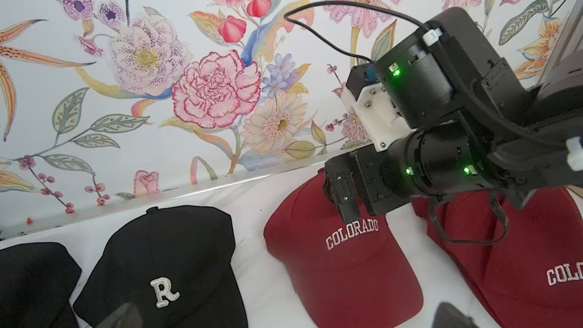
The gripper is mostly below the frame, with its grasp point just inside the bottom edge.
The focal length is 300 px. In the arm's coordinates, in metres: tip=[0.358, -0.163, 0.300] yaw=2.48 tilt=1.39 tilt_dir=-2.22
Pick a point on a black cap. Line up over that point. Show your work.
Black cap: at (164, 269)
Spot straight below the gripper: below the picture
Error right in the picture ~ -0.154 m
Error up in the picture ~ 0.155 m
Picture right, in the arm's axes = (cos(yaw), sin(yaw)) = (cos(2.48), sin(2.48)) = (-0.789, 0.614)
Picture up, in the arm's axes = (-sin(yaw), cos(yaw)) = (-0.614, -0.789)
Move = error right * picture right + error up * picture up = -0.154 * (-0.789, 0.614) + 0.155 * (-0.614, -0.789) = (0.026, -0.217) m
Target = tip + move = (0.358, -0.163) + (0.026, -0.217) = (0.384, -0.380) m
Distance to move = sqrt(0.026**2 + (-0.217)**2) = 0.219 m
Lined up already (within 0.02 m)? 0.219 >= 0.02, so no
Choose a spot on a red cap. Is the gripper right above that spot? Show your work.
Red cap: at (355, 284)
Spot straight below the gripper: below the picture
Error right in the picture ~ 0.073 m
Error up in the picture ~ 0.158 m
Picture right, in the arm's axes = (cos(yaw), sin(yaw)) = (cos(2.48), sin(2.48)) = (-0.789, 0.614)
Picture up, in the arm's axes = (-sin(yaw), cos(yaw)) = (-0.614, -0.789)
Move = error right * picture right + error up * picture up = 0.073 * (-0.789, 0.614) + 0.158 * (-0.614, -0.789) = (-0.155, -0.080) m
Target = tip + move = (0.358, -0.163) + (-0.155, -0.080) = (0.203, -0.243) m
Distance to move = sqrt((-0.155)**2 + (-0.080)**2) = 0.174 m
Lined up (within 0.02 m)? 0.174 >= 0.02, so no
